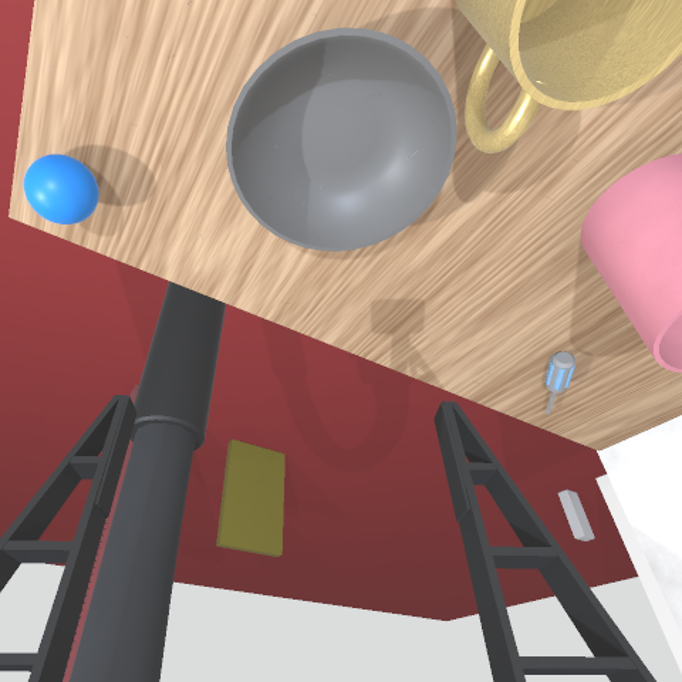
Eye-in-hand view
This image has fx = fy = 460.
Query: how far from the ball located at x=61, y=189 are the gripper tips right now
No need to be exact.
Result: Roughly 23 cm.
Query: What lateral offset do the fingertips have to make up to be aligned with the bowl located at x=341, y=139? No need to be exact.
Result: 3 cm right.
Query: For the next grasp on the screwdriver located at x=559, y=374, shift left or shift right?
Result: Right.
